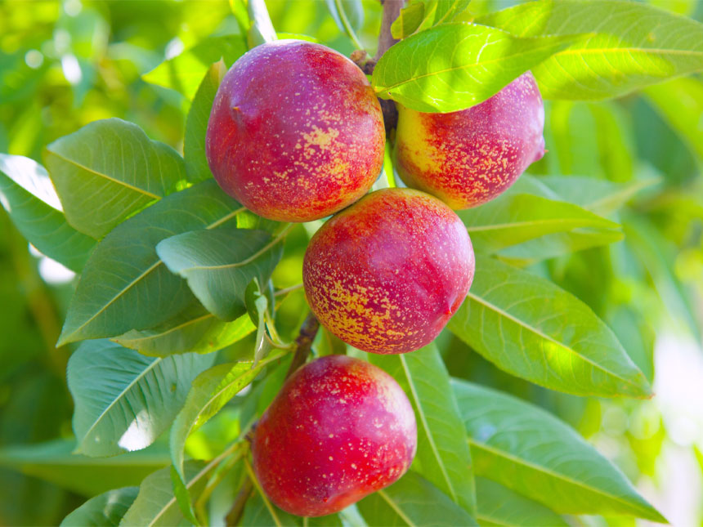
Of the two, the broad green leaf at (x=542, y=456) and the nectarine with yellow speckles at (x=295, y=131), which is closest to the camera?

nectarine with yellow speckles

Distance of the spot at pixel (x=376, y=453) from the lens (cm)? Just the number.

36.0

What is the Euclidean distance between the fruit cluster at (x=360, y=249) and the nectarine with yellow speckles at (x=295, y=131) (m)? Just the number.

0.045

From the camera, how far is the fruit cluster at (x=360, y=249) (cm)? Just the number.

33.0

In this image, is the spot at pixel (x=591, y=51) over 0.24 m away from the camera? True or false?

True

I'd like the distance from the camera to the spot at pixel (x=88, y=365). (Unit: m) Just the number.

0.360

